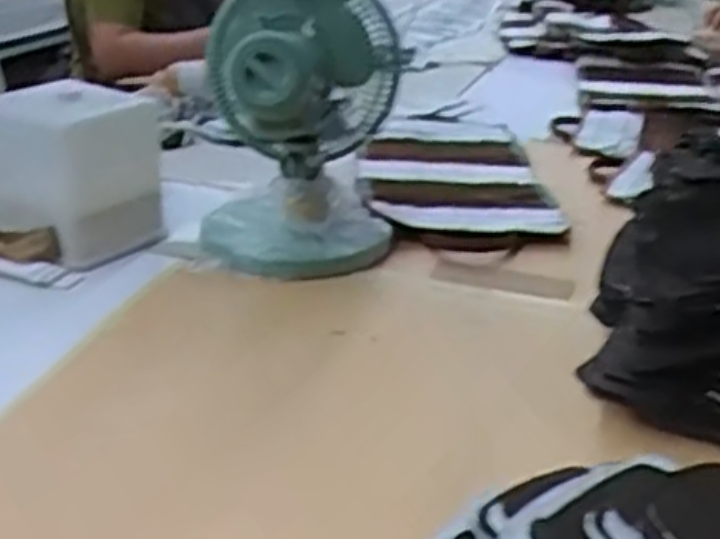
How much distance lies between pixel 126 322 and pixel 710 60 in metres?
1.760

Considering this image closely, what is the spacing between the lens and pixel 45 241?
1.025m

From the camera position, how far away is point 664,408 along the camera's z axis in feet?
2.560

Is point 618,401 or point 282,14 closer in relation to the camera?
point 618,401

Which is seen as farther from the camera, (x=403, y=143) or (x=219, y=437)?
(x=403, y=143)

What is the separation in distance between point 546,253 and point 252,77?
1.286 feet

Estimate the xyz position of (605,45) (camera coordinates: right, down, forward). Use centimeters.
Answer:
(57.5, -52.5, 227.7)

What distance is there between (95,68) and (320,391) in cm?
155.3

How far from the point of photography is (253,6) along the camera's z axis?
108.3 centimetres

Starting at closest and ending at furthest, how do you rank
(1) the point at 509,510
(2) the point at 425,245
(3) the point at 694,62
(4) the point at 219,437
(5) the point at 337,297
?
1. (1) the point at 509,510
2. (4) the point at 219,437
3. (5) the point at 337,297
4. (2) the point at 425,245
5. (3) the point at 694,62

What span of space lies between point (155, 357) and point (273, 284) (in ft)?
0.679

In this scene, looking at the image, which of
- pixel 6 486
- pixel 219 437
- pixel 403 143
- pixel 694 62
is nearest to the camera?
pixel 6 486

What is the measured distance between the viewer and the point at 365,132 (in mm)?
1133

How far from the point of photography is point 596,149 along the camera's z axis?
1.551 meters

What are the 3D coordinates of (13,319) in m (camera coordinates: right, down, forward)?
(-0.344, 0.049, 0.952)

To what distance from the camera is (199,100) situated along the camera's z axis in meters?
1.738

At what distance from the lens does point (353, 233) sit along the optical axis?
3.528ft

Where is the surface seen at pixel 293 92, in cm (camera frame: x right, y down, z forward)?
(-7.0, -18.6, 101.8)

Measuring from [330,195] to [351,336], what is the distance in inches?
8.27

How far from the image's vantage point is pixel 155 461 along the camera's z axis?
0.750 m

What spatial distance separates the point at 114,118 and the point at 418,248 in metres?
0.365

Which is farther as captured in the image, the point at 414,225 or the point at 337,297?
the point at 414,225

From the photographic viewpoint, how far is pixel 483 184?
1.330 metres
